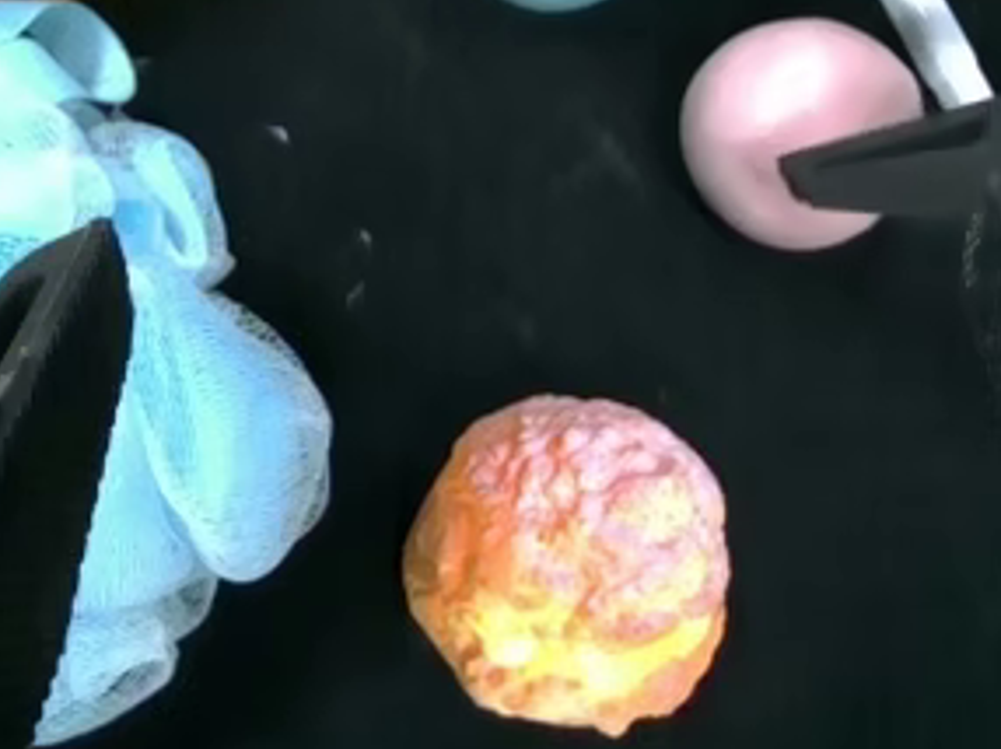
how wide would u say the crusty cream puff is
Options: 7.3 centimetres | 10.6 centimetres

7.3 centimetres

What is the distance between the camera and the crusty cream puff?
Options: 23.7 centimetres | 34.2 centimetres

23.7 centimetres

